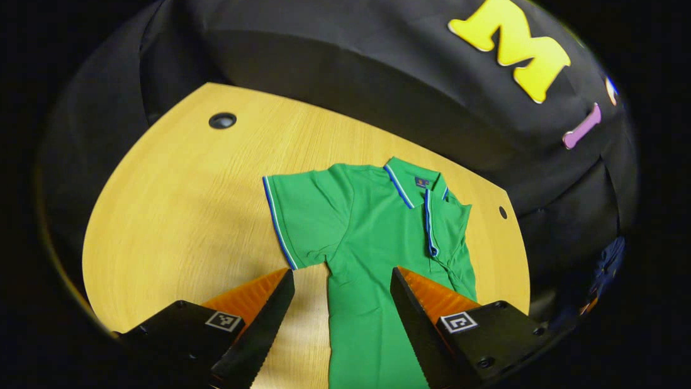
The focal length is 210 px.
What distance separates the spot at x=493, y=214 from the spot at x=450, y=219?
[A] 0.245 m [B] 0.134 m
A
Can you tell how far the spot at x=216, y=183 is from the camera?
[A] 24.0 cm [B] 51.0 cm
A
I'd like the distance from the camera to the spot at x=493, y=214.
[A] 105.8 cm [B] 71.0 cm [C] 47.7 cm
C
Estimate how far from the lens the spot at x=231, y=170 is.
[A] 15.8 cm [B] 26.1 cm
B
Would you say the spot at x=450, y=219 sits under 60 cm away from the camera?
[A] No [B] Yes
B
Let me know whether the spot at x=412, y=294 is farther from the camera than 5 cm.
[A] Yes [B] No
A
